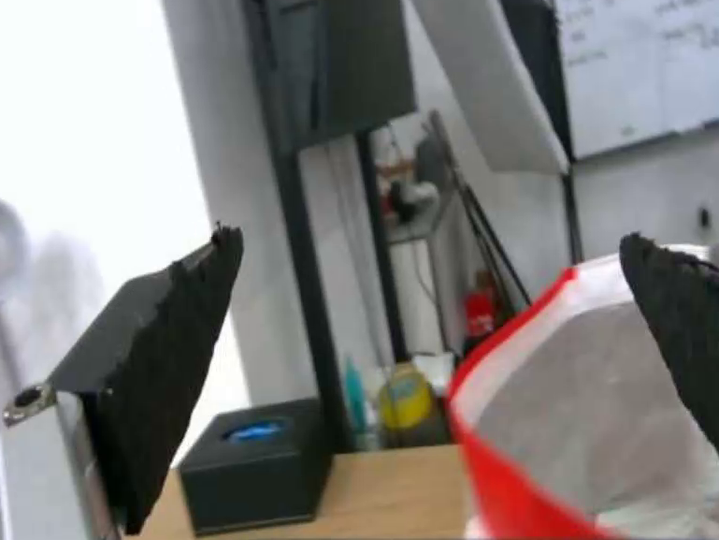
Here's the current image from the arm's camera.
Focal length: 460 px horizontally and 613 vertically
In this image, the depth of the spot at (x=408, y=200) is roughly 203.1 centimetres.
In this image, the depth of the spot at (x=613, y=49) is roughly 217.2 centimetres.
The vector from the spot at (x=702, y=393) to the spot at (x=408, y=200) has a length of 196.1 centimetres.
Looking at the spot at (x=440, y=194) and the spot at (x=268, y=352), what sits nearer the lens is the spot at (x=268, y=352).
Measured from the camera, the spot at (x=370, y=5) is 112.4 centimetres away.
The z-distance from the camera to the spot at (x=367, y=390) is 115.7 centimetres.
